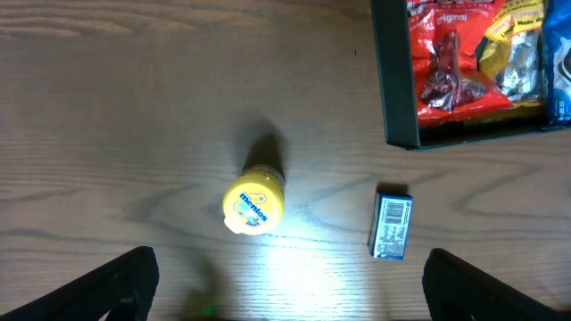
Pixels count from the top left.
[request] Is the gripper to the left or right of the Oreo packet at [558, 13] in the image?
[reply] Left
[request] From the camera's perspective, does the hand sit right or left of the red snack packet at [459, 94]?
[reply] Left
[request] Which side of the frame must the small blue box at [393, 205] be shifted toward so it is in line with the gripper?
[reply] Left
